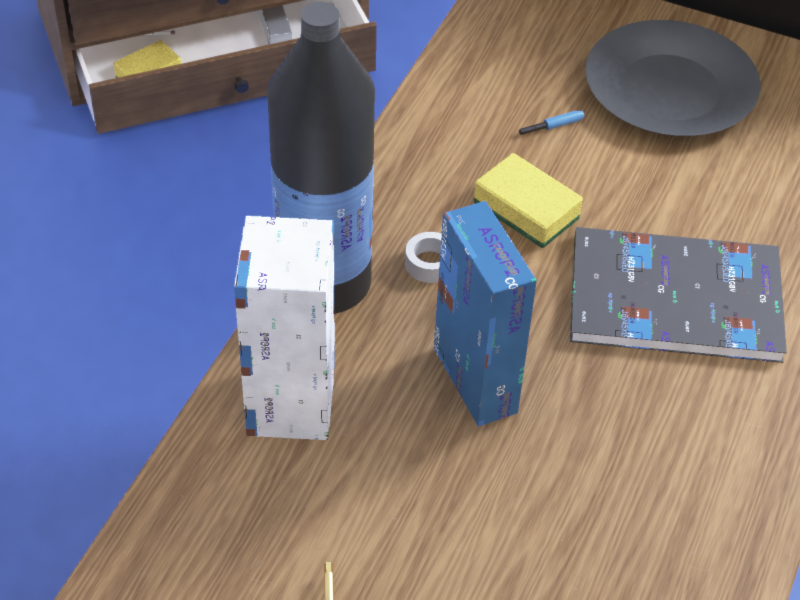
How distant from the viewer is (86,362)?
2.572 metres

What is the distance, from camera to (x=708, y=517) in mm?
1281

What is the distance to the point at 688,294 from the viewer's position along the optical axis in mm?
1421

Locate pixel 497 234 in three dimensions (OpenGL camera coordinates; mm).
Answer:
(78, 53, -1242)

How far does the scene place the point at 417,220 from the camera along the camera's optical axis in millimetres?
1493

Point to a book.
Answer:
(677, 295)

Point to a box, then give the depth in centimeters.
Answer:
(286,326), 120.8 centimeters

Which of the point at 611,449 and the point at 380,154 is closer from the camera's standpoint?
the point at 611,449

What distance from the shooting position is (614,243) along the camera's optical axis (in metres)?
1.461

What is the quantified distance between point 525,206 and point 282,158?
0.287 m

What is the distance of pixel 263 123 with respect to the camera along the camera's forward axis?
9.713 feet

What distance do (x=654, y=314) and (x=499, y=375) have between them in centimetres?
19.4

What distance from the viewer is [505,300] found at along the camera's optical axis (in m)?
1.215

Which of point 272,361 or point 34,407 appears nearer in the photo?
point 272,361

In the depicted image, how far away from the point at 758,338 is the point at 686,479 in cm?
16.5

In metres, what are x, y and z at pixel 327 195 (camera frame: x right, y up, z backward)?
(-0.061, 0.087, -1.296)

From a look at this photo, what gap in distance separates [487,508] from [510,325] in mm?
157

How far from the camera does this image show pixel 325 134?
124.3 centimetres

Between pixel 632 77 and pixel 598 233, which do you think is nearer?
pixel 598 233
